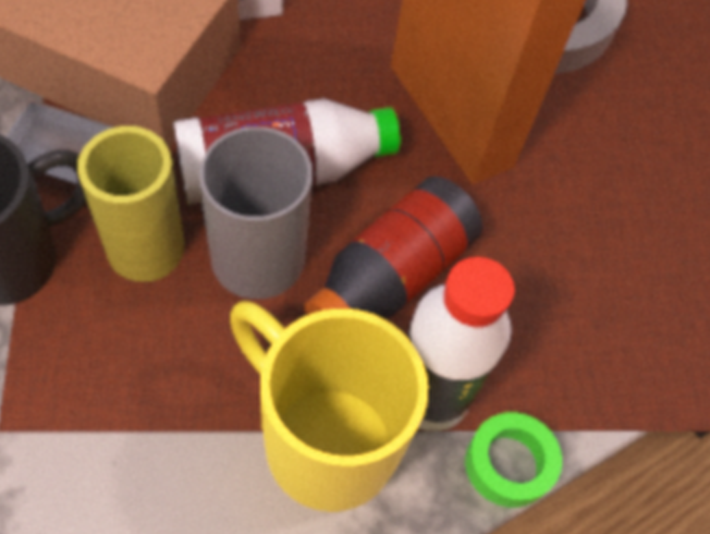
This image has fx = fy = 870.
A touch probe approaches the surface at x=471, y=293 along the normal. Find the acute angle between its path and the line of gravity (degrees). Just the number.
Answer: 0
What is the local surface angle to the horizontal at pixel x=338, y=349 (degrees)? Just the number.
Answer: 89
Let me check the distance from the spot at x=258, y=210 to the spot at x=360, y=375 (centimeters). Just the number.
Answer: 13.9
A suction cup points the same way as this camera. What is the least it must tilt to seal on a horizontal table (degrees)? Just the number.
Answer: 29
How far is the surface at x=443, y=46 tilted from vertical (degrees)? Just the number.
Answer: 0
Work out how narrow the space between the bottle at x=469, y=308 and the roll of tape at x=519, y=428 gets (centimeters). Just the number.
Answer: 1.2
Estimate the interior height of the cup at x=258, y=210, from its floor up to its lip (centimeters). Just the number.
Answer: 9.2
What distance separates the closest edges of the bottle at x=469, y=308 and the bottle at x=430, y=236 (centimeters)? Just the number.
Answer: 2.2
